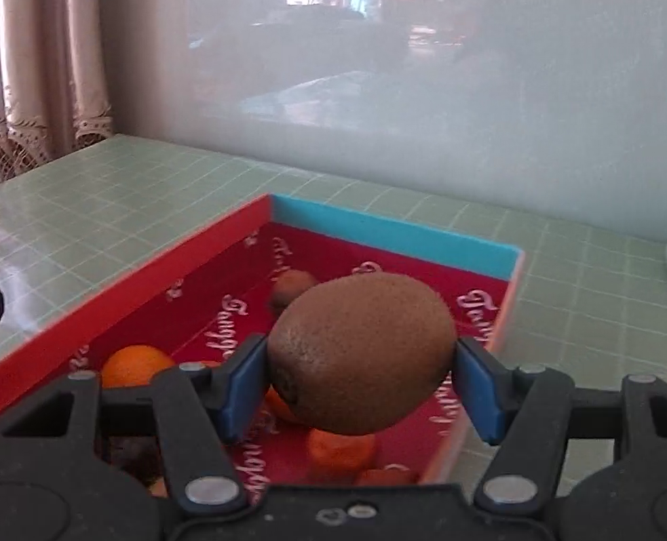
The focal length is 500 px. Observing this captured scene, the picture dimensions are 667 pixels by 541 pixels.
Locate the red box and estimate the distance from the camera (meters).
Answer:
(117, 302), 0.230 meters

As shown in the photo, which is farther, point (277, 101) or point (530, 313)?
point (277, 101)

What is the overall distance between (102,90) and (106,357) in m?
0.564

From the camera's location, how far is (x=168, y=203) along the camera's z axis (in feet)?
1.469

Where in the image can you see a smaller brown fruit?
(290, 289)

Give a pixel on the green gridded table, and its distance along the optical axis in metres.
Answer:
(613,323), 0.286 metres

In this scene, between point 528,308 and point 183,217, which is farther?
point 183,217

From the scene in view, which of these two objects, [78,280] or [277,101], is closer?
[78,280]

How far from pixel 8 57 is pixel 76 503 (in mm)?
744

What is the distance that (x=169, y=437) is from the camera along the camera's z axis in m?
0.072

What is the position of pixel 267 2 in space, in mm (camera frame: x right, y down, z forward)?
(-77, -297, 505)

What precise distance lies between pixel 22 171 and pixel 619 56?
768mm

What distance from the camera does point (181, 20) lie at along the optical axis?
58.1cm

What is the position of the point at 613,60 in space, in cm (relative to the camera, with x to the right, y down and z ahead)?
(23.6, -17.4, 35.3)

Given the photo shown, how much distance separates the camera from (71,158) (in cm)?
57.3

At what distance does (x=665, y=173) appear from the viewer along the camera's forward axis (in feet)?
1.213

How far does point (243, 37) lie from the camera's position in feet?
1.779

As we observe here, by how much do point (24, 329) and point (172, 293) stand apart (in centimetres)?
11.7

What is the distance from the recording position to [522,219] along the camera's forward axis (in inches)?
16.17

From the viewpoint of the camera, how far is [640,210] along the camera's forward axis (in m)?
0.396
